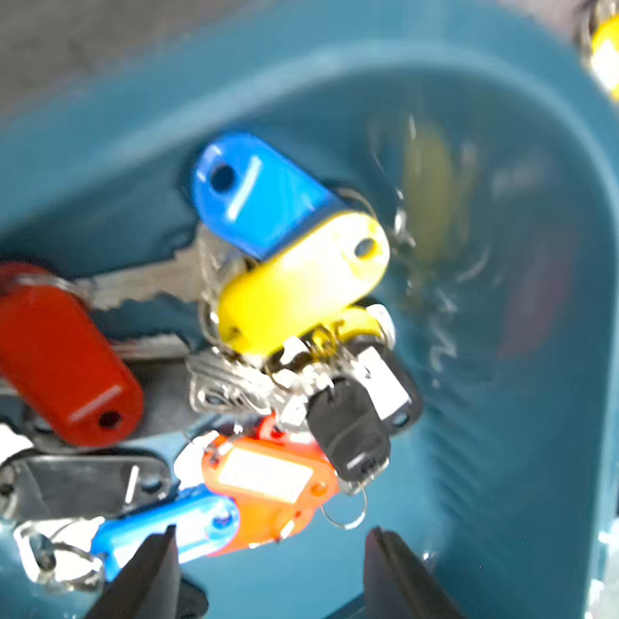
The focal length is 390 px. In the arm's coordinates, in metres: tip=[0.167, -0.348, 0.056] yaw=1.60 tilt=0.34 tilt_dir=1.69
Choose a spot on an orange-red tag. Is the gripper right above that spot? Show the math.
Orange-red tag: pixel (270, 477)
Where the gripper would land: (226, 462)
Error right in the picture: about 0.015 m
Error up in the picture: about -0.009 m
Picture right, in the arm's axes = (cos(yaw), sin(yaw)) = (cos(1.60), sin(1.60)) = (-0.029, 1.000)
Picture up, in the arm's axes = (-sin(yaw), cos(yaw)) = (-1.000, -0.029)
Move = error right * picture right + error up * picture up = 0.015 * (-0.029, 1.000) + (-0.009) * (-1.000, -0.029) = (0.009, 0.015) m
New position = tip + move = (0.167, -0.348) + (0.009, 0.015) = (0.176, -0.333) m
Length of the move = sqrt(0.009^2 + 0.015^2) = 0.017 m
Lined up (within 0.02 m)? 0.017 < 0.02, so yes
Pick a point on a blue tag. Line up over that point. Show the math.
Blue tag: pixel (198, 520)
Where the gripper would land: (226, 462)
Error right in the picture: about -0.011 m
Error up in the picture: about -0.022 m
Picture right, in the arm's axes = (cos(yaw), sin(yaw)) = (cos(1.60), sin(1.60)) = (-0.029, 1.000)
Picture up, in the arm's axes = (-sin(yaw), cos(yaw)) = (-1.000, -0.029)
Move = error right * picture right + error up * picture up = -0.011 * (-0.029, 1.000) + (-0.022) * (-1.000, -0.029) = (0.022, -0.010) m
New position = tip + move = (0.167, -0.348) + (0.022, -0.010) = (0.189, -0.358) m
Length of the move = sqrt(0.022^2 + (-0.010)^2) = 0.024 m
Lined up to begin with (within 0.02 m)? 0.024 >= 0.02, so no
